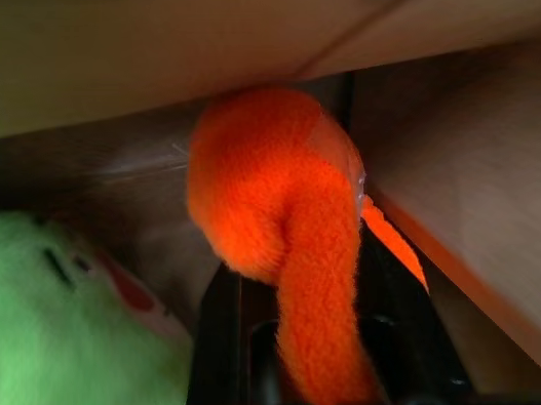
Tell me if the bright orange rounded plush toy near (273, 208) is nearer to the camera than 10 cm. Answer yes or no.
Yes
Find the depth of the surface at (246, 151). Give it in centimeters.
7.5 cm
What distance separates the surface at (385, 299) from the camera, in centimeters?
6.8 cm
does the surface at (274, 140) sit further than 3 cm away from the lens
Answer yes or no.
Yes
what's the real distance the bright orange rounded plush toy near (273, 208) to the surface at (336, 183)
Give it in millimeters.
12 mm
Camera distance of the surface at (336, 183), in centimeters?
7.3 cm
